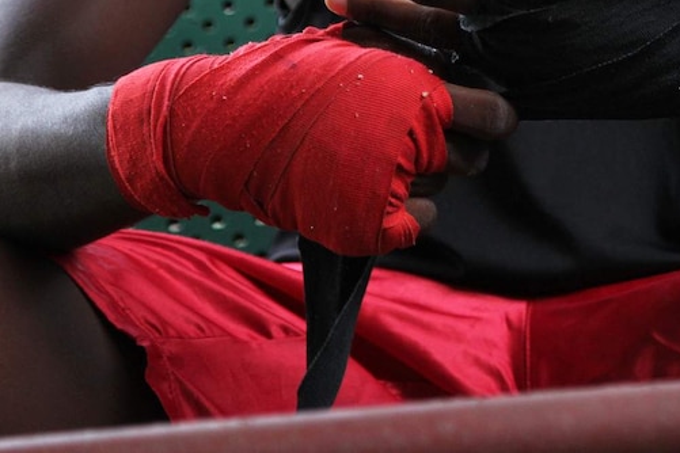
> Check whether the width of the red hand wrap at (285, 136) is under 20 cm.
yep
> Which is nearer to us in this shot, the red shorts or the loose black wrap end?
the loose black wrap end
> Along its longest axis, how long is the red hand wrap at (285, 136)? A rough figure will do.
16 cm
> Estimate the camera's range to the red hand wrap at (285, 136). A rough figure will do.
102 cm
